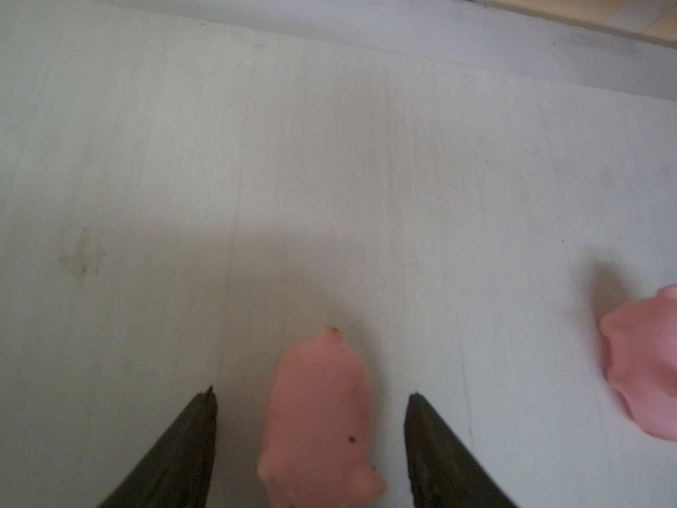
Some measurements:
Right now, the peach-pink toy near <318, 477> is 16mm from the gripper tips.
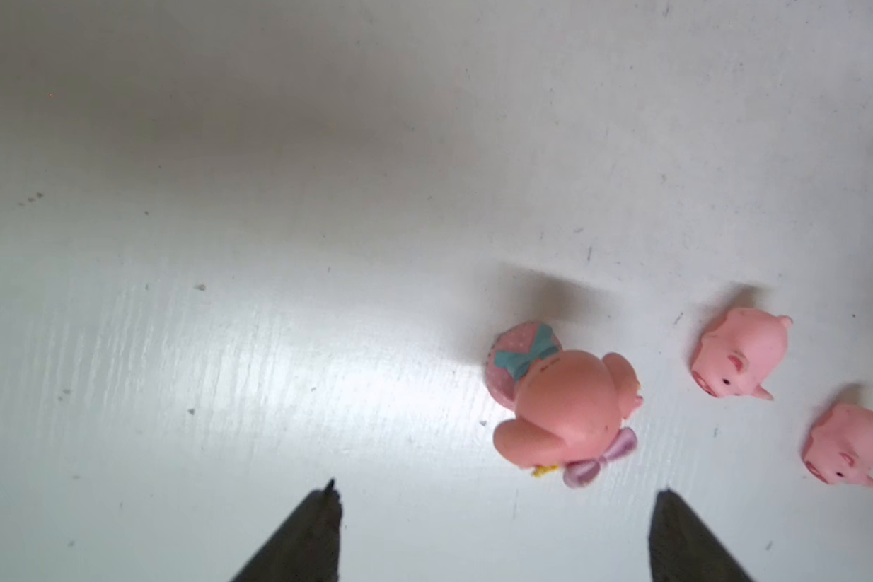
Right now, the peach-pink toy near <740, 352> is 167mm from the gripper tips.
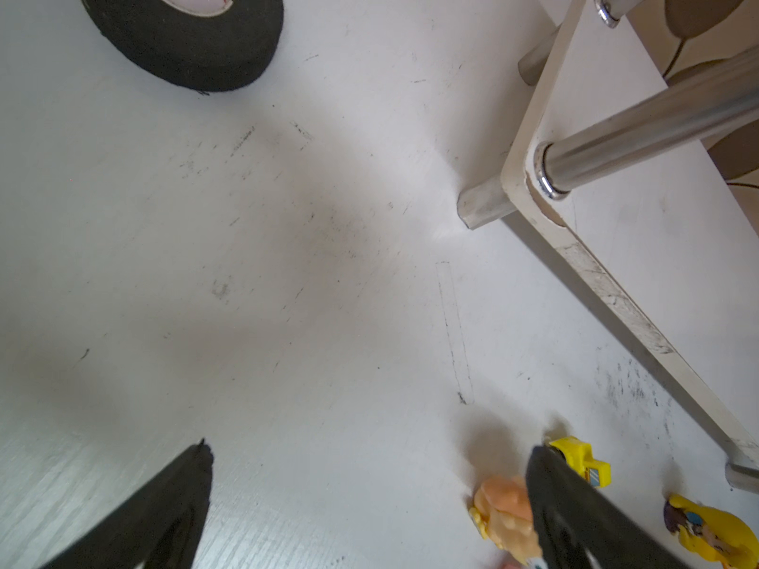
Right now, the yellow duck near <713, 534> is 400mm from the gripper tips.
